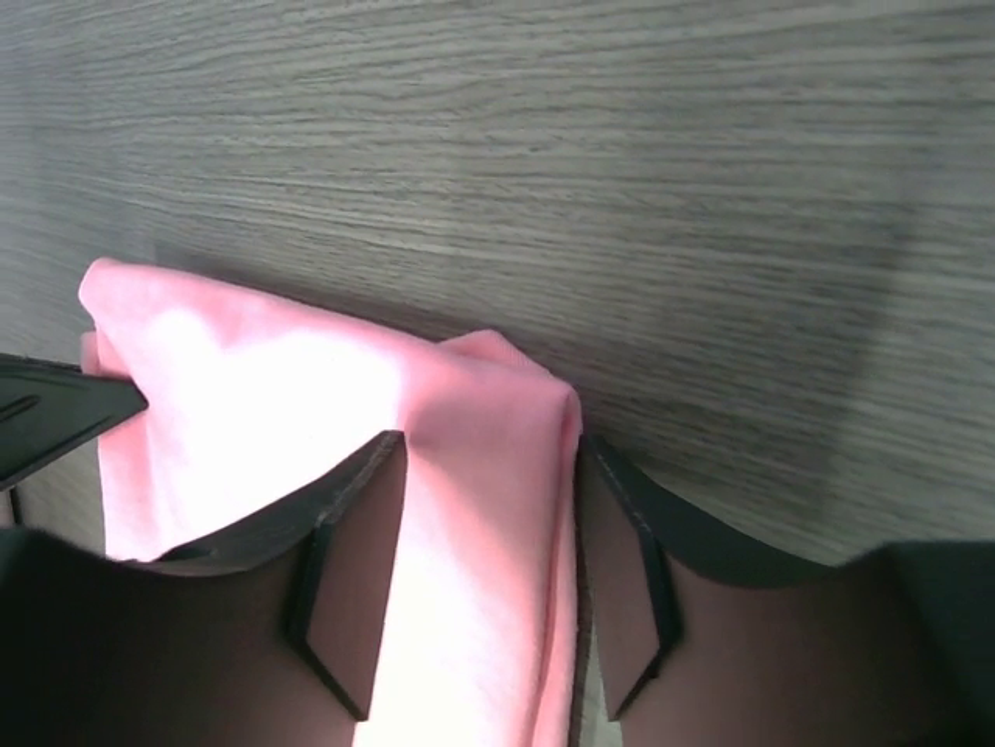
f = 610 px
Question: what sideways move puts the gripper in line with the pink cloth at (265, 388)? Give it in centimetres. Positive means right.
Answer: -7.2

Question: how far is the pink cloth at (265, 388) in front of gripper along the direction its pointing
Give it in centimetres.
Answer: 3.8

